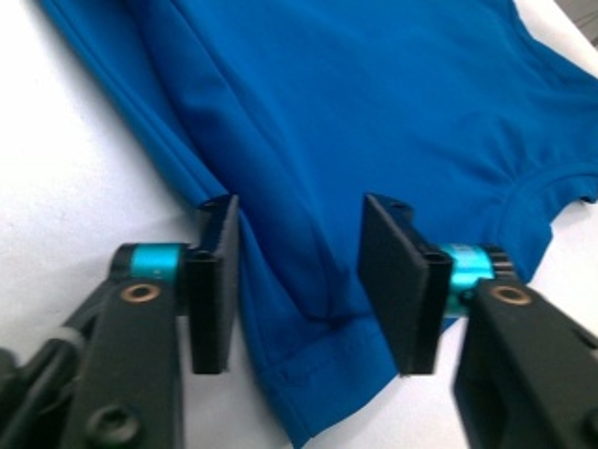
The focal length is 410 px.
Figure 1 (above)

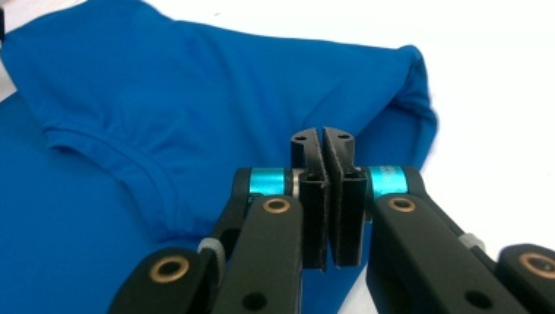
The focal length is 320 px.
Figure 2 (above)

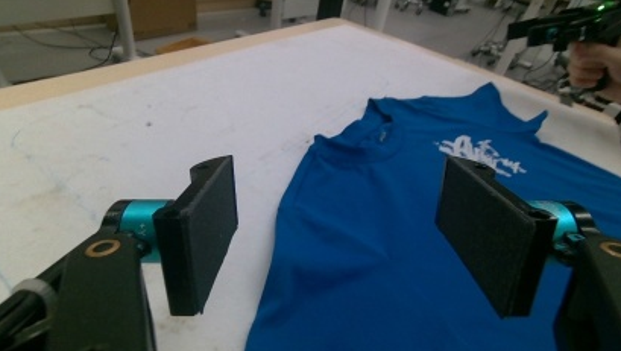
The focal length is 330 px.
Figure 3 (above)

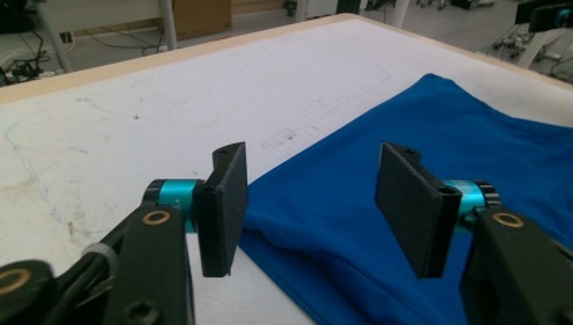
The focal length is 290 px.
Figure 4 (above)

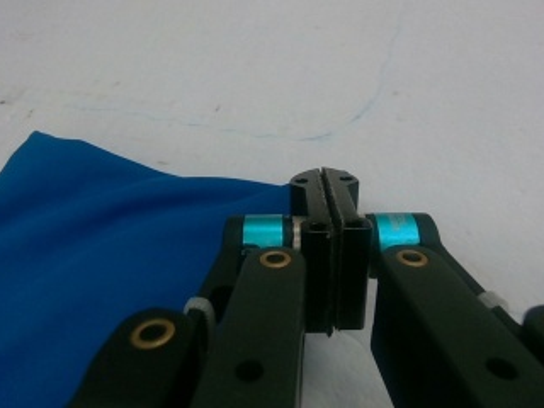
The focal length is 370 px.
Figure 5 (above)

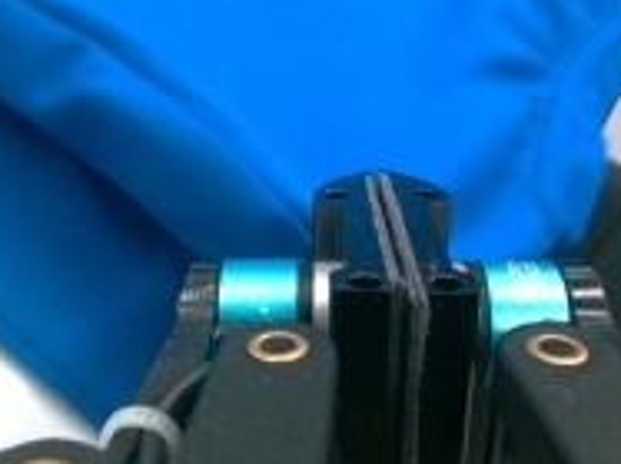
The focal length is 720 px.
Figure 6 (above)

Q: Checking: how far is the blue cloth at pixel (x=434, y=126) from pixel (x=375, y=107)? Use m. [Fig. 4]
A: 0.067 metres
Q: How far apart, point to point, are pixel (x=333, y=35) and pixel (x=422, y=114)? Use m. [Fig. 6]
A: 0.034 metres
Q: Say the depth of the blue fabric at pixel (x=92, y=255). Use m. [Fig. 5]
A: 0.153 metres
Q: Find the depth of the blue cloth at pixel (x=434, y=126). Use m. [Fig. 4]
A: 0.320 metres
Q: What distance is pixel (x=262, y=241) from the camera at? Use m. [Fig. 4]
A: 0.193 metres
